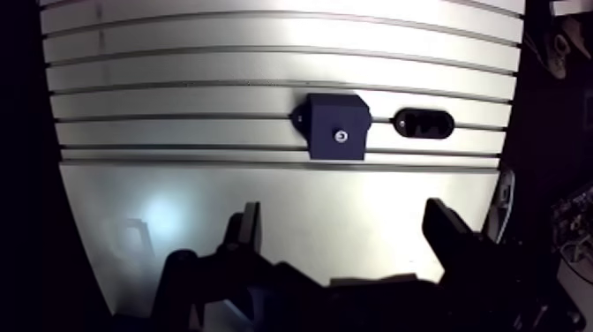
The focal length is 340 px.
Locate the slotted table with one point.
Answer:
(264, 203)

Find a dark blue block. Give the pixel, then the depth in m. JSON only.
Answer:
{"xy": [325, 124], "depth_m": 0.428}

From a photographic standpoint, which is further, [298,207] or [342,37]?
[298,207]

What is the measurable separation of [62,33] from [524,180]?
2131 millimetres

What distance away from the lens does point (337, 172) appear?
527mm

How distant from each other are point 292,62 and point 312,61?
0.094ft

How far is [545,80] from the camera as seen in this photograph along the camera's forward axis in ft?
4.45

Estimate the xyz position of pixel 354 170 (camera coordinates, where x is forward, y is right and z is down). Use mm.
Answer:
(526, 111, 2)

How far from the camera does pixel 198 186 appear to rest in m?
0.54

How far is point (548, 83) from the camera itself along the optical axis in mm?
1360

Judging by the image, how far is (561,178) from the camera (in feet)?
5.21

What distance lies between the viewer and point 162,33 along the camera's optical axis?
439 mm

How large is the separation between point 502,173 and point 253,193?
1.483 feet

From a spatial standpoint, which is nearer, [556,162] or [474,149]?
[474,149]

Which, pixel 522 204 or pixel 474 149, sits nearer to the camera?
pixel 474 149

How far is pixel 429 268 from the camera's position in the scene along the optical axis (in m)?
0.61

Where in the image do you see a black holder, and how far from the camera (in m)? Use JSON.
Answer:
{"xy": [424, 124], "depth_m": 0.467}

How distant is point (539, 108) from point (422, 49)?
60.45 inches

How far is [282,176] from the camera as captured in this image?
1.735ft

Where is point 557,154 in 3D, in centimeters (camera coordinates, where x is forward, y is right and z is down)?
(152.7, 162.5, -8.6)
